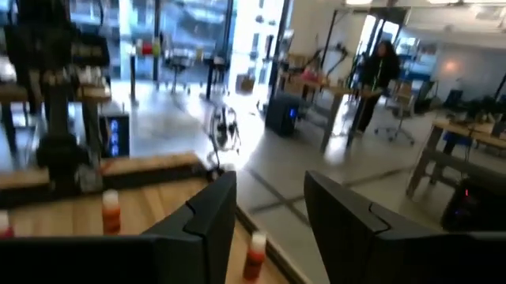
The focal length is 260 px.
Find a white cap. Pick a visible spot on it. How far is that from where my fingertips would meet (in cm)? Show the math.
Where the fingertips would meet: at (276, 183), depth ≈ 10.9 cm
White cap: at (258, 237), depth ≈ 47.3 cm
Ahead = object depth - fingertip depth = 47.3 - 10.9 = 36.4 cm
Right of the fingertips ≈ 0.3 cm
Down from the fingertips ≈ 16.2 cm
Total distance = √(ahead² + right² + down²) = √(36.4² + 0.3² + 16.2²) = 39.8 cm
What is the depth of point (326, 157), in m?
3.252
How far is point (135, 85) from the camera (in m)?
4.654
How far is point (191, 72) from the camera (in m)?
4.849
